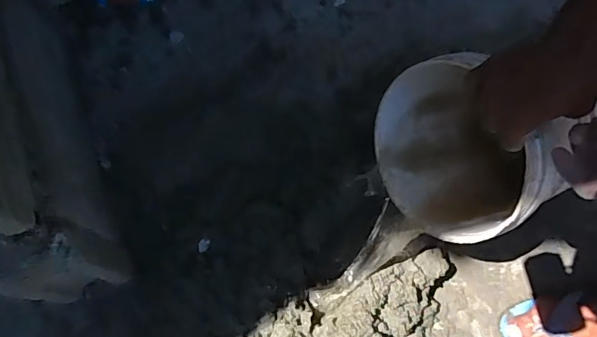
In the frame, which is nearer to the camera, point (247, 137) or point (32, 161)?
point (32, 161)

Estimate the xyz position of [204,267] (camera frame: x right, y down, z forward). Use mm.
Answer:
(-132, 137, 625)

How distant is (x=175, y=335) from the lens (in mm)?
613

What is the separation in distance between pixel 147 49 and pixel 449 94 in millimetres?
531

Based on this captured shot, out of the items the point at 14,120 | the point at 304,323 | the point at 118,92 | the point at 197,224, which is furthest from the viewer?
the point at 118,92

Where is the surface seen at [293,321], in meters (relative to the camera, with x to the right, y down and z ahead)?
(-0.007, 0.195, 0.574)

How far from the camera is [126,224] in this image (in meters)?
0.707

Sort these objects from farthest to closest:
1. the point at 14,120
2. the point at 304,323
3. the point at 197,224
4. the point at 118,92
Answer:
the point at 118,92 → the point at 197,224 → the point at 304,323 → the point at 14,120

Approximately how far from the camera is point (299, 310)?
1.905 ft

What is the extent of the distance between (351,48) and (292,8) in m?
0.128

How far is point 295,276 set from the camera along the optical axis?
0.611 metres

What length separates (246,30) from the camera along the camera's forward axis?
788 mm

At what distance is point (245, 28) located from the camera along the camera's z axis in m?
0.790

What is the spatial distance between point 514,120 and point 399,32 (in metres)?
0.442

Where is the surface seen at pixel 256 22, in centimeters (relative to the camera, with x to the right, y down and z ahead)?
(-7.5, -25.7, 79.3)

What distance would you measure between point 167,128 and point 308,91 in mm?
244

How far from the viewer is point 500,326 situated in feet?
2.050

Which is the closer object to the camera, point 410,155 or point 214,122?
point 410,155

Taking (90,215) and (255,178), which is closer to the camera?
(90,215)

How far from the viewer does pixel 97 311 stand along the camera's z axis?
2.235ft

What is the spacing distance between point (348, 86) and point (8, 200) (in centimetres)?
52.2

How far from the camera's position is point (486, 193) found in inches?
21.85

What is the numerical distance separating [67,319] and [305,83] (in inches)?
21.12
